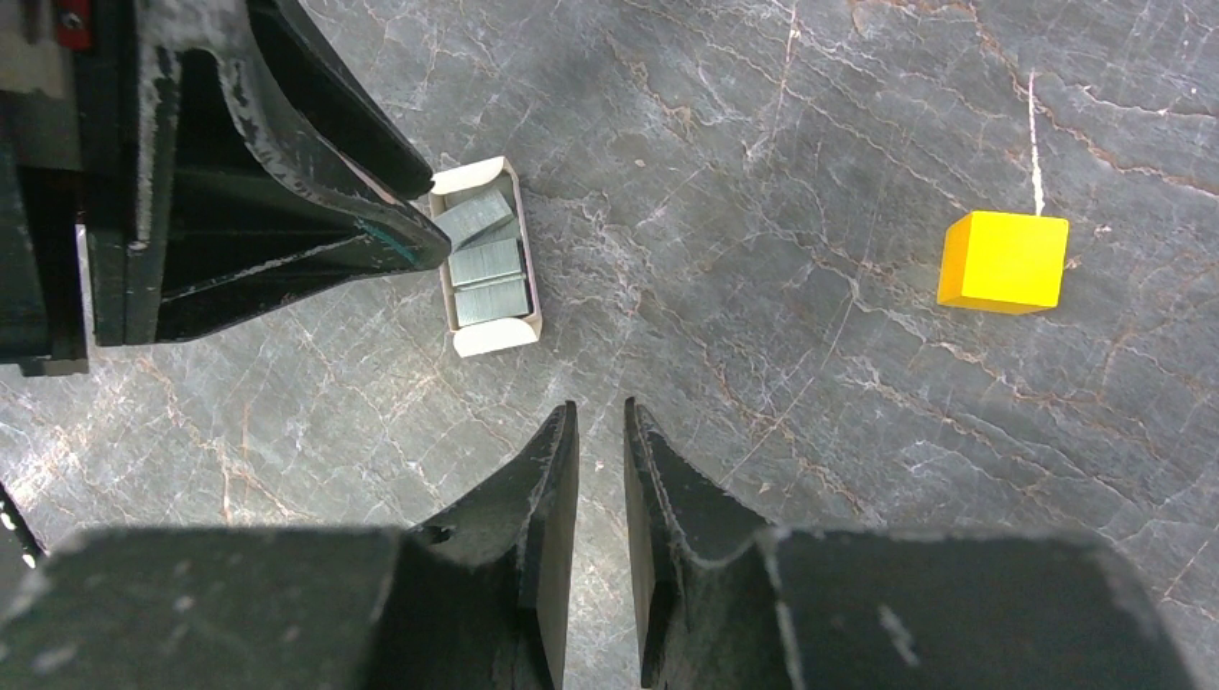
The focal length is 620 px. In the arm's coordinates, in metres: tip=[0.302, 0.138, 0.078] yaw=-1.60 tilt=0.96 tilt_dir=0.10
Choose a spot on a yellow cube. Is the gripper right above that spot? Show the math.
Yellow cube: at (1005, 247)
Where the gripper would land: (637, 407)
Offset right in the picture ≈ 0.110 m
Offset up in the picture ≈ 0.046 m
Picture right, in the arm's axes = (cos(yaw), sin(yaw)) = (cos(-1.60), sin(-1.60)) = (-0.029, -1.000)
Picture up, in the arm's axes = (-sin(yaw), cos(yaw)) = (1.000, -0.029)
Move = offset right × picture right + offset up × picture up = 0.110 × (-0.029, -1.000) + 0.046 × (1.000, -0.029) = (0.043, -0.111) m
New position = tip + move = (0.302, 0.138) + (0.043, -0.111) = (0.345, 0.027) m
Distance to move = √(0.043² + (-0.111)²) = 0.119 m
Lined up (within 0.02 m)? 0.119 ≥ 0.02, so no
